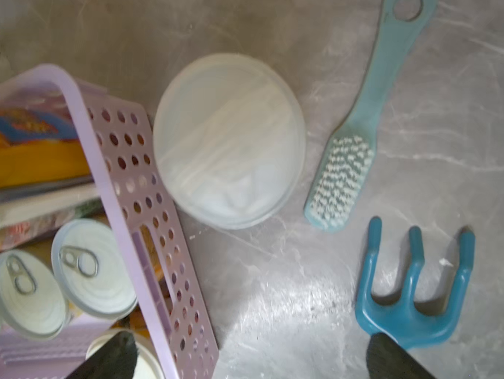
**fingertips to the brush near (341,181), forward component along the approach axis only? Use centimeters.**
10.9 centimeters more.

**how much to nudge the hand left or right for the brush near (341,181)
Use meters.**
It's 0.069 meters to the right.

